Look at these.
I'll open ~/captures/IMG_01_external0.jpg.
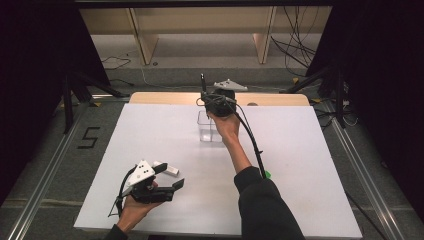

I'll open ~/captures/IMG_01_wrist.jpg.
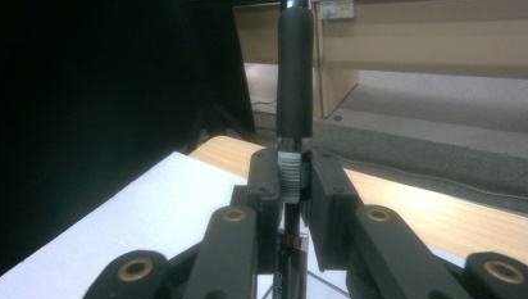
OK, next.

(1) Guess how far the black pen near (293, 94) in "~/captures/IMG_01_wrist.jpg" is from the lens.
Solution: approx. 9 centimetres
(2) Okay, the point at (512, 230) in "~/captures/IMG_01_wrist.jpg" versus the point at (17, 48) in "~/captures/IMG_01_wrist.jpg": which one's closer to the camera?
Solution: the point at (512, 230) in "~/captures/IMG_01_wrist.jpg"
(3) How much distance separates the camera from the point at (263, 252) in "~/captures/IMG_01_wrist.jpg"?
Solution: approx. 7 centimetres
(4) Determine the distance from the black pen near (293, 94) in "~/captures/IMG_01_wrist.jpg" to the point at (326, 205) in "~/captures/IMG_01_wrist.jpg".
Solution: approx. 4 centimetres
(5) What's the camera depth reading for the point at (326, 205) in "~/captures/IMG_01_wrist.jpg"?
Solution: approx. 7 centimetres
